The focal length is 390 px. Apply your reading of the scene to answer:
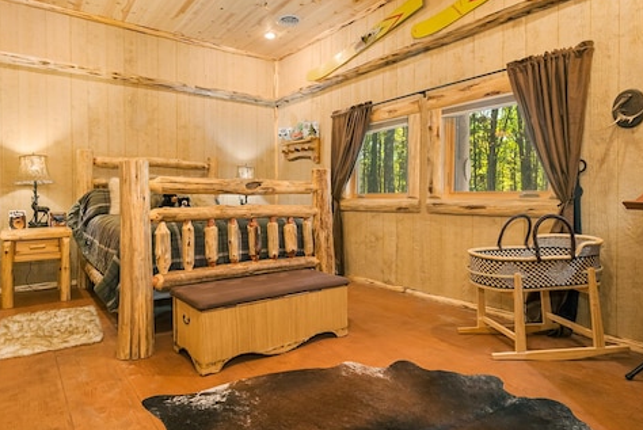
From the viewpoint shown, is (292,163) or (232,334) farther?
(292,163)

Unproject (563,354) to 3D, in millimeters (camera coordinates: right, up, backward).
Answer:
(1330, -769, -2413)

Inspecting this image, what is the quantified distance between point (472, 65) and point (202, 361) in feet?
9.90

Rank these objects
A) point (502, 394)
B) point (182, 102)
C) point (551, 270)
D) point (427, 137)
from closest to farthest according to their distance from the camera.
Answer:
point (502, 394)
point (551, 270)
point (427, 137)
point (182, 102)

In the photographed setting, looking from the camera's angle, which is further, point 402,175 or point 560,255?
point 402,175

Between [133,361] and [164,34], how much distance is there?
3.79 m

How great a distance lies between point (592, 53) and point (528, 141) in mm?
720

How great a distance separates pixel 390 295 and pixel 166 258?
2.25 metres

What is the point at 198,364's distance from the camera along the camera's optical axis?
2040 millimetres

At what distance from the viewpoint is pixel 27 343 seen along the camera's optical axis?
2306mm

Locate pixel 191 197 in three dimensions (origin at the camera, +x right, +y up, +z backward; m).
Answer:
(-1.45, 0.20, -4.22)

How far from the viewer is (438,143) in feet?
11.9

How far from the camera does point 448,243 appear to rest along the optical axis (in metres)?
3.56

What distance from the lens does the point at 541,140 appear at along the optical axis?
2900mm

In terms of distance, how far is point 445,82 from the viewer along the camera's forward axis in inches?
138

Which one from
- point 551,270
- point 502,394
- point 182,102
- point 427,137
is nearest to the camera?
point 502,394

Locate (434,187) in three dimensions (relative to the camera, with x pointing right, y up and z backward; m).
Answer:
(1.00, 0.25, -3.66)

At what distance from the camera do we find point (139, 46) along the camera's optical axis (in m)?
4.23

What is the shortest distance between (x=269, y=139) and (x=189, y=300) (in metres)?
3.72

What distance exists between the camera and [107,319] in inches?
113

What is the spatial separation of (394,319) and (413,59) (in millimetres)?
2385

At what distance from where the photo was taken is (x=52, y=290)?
12.0 ft
